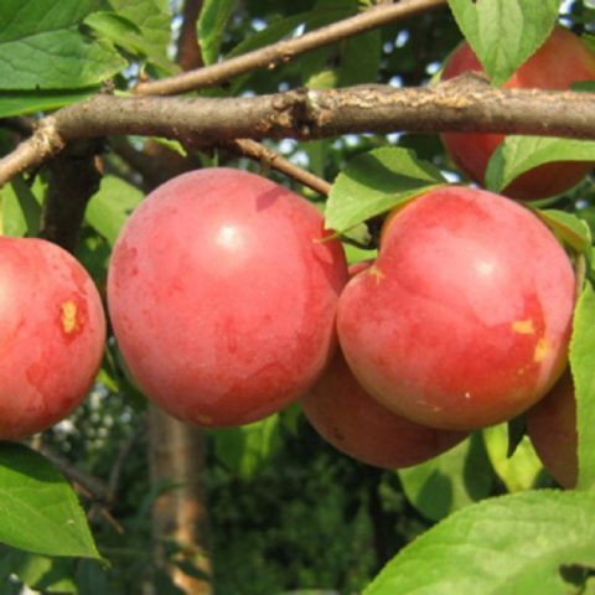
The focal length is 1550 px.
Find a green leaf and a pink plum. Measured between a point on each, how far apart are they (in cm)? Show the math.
Green leaf: at (377, 186), depth ≈ 29.1 cm
Pink plum: at (224, 296), depth ≈ 27.9 cm
Offset in the image plane ≈ 3.5 cm
Depth offset = 29.1 - 27.9 = 1.2 cm
Total distance = √(offset in the image plane² + depth offset²) = √(3.5² + 1.2²) = 3.7 cm
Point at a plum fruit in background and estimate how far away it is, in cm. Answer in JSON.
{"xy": [368, 423], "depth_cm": 30.8}
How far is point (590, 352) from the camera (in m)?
0.27
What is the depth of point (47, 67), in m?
0.31
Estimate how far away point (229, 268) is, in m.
0.28
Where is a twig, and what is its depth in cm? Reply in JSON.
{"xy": [280, 164], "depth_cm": 30.9}
